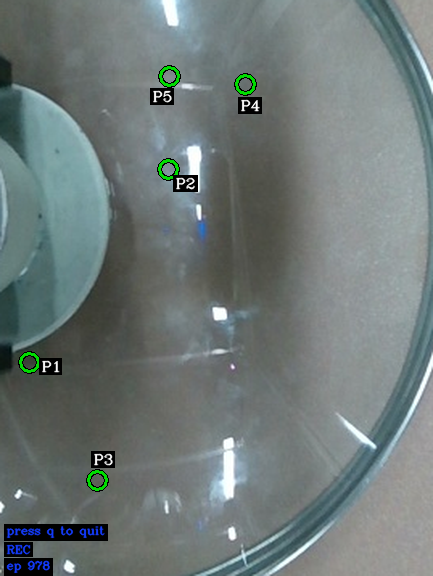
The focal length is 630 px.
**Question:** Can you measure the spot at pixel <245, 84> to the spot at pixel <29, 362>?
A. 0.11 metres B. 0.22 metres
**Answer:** A.

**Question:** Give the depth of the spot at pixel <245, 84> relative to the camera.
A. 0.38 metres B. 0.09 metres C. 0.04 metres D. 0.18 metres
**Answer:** D.

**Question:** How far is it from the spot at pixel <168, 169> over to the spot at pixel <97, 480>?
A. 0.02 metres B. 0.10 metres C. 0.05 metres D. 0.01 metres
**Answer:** B.

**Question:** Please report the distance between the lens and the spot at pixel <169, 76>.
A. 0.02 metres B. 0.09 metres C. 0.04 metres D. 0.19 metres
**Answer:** D.

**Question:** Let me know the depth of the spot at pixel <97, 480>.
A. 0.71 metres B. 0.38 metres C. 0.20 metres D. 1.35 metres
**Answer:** C.

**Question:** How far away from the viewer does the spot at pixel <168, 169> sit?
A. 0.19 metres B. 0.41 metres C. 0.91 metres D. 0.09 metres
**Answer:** A.

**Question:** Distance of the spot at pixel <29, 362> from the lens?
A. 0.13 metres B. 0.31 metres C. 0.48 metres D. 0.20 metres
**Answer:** D.

